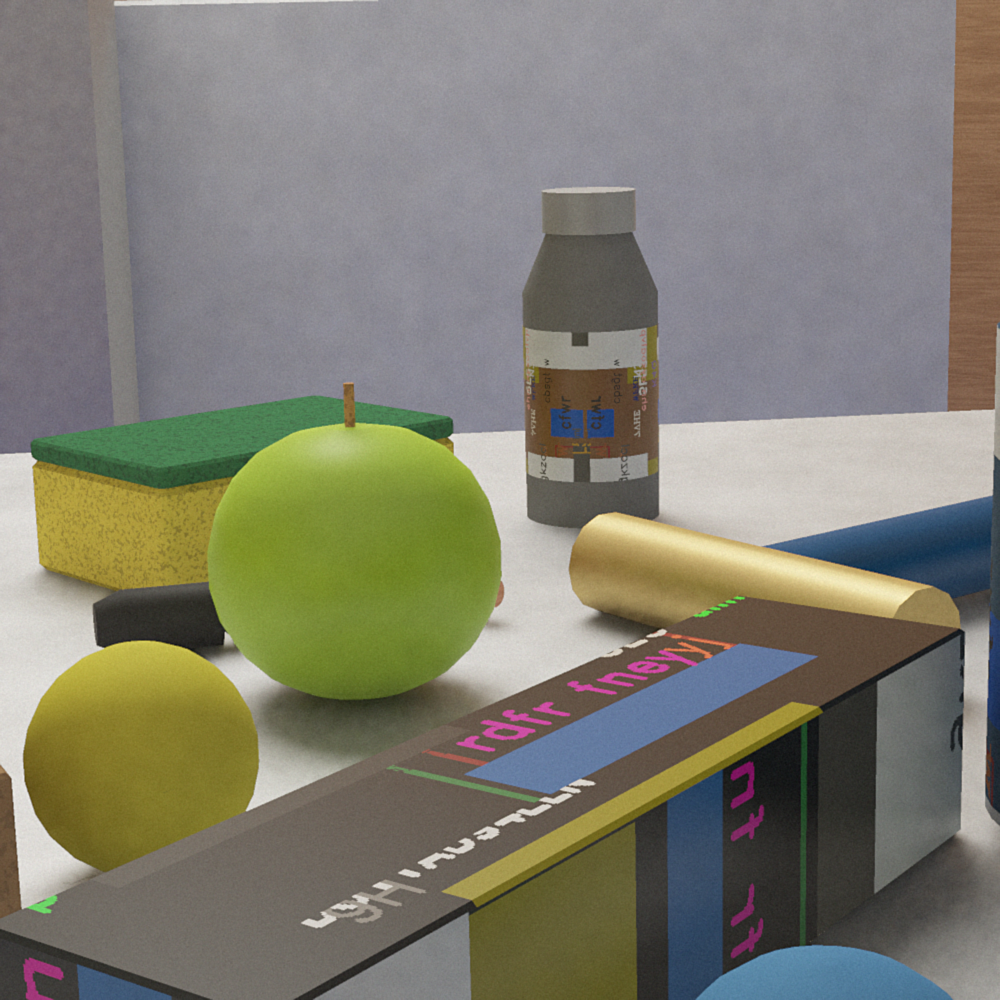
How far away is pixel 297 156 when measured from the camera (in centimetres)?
182.3

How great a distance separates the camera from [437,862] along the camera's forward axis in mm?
275

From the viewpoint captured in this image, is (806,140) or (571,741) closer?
(571,741)

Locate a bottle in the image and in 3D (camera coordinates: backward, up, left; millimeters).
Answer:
(590, 363), at (-642, 43, -28)

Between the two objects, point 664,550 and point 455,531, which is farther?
point 664,550

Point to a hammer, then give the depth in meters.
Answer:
(795, 571), 0.489 meters

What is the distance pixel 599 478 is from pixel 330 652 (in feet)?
0.690

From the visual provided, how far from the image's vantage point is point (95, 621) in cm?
51.8

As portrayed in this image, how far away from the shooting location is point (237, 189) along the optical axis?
182.2 centimetres

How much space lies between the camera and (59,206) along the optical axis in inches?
57.91

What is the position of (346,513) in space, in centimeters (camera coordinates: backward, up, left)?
(-45.1, -0.3, 3.4)

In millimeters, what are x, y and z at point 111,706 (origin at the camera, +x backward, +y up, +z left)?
(-360, -36, 68)

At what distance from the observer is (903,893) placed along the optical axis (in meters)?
0.362

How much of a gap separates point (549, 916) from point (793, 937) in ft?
0.246

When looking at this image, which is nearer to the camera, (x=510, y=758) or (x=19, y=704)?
(x=510, y=758)

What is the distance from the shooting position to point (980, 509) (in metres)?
0.553

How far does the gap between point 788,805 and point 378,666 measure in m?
0.149

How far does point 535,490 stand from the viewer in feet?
2.172

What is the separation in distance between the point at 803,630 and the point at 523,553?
24.5 cm
